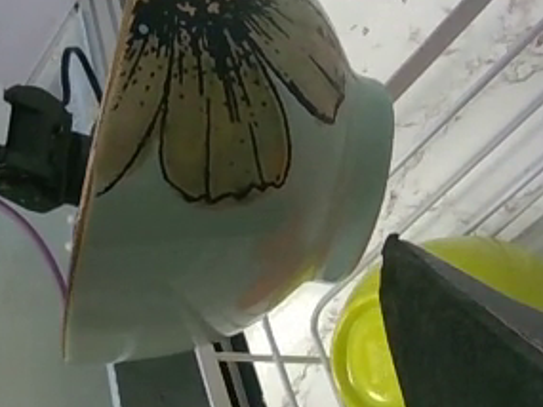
Less than 160 cm between the lens and the point at (0, 404)? True or false? True
Please report the distance between the lens and the point at (540, 187). 36.4 cm
Which is farther from the spot the photo was taken from, the point at (256, 341) or the point at (67, 141)? The point at (67, 141)
What is the depth value of the point at (140, 147)? 13.2 cm
